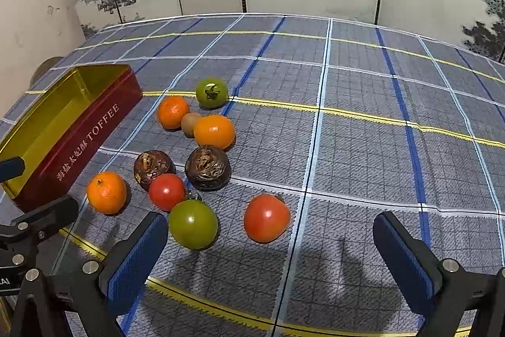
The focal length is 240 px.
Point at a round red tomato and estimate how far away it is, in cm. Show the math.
Location: (266, 217)
Edges: (247, 236), (283, 200)
Apparent size = √((283 - 247)² + (236 - 200)²) = 51 px
Actual size ≈ 3.5 cm
Depth = focal length × actual size / apparent size = 240 × 3.5 / 51 = 16.5 cm
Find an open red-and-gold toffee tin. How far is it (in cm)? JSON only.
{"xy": [85, 131], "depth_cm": 22.1}
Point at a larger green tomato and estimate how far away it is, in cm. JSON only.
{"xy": [193, 223], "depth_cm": 15.0}
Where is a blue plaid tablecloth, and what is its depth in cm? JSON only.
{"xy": [372, 151], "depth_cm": 22.6}
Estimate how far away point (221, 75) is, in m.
0.332
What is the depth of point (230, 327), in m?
0.126
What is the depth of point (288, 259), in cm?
16.0
